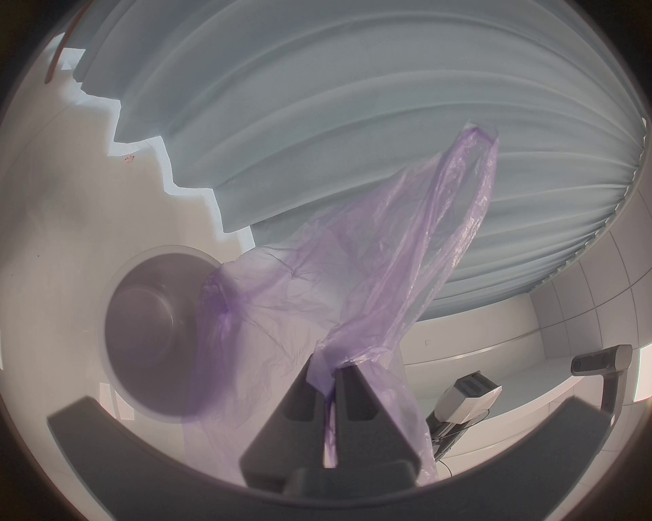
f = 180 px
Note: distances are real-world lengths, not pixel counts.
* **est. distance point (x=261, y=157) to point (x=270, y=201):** 12.5 centimetres
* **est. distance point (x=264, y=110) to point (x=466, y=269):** 118.9 centimetres
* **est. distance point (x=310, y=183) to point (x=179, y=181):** 35.5 centimetres
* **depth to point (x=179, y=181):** 35.3 centimetres
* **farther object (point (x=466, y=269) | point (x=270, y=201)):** point (x=466, y=269)
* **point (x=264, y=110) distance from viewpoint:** 26.2 centimetres
